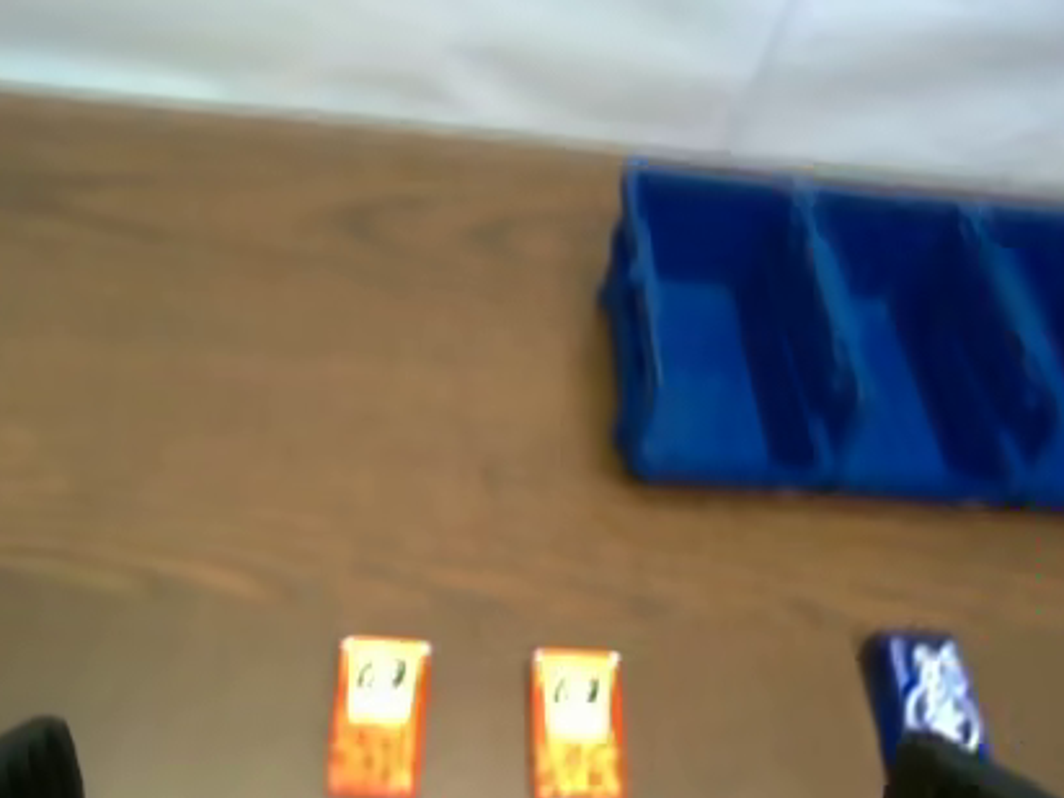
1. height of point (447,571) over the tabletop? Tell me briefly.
Measured up from the tabletop, point (447,571) is at 0 millimeters.
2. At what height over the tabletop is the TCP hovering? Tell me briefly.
To bring its tips level with the tabletop, the hand must descend 258 millimeters.
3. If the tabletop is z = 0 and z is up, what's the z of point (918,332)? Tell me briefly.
Relative to the tabletop, the height of point (918,332) is 21 millimeters.
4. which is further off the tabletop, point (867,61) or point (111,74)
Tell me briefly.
The one that's higher is point (867,61).
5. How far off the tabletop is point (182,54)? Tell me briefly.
Measured up from the tabletop, point (182,54) is at 36 millimeters.
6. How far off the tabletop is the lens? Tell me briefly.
The lens's height over the tabletop is 358 millimeters.
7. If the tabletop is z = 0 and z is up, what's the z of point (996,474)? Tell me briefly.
Relative to the tabletop, the height of point (996,474) is 34 millimeters.
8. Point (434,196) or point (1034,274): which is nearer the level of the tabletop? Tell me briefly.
Of point (434,196) and point (1034,274), point (434,196) is lower.
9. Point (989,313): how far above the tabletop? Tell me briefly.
Point (989,313) is 68 millimeters above the tabletop.
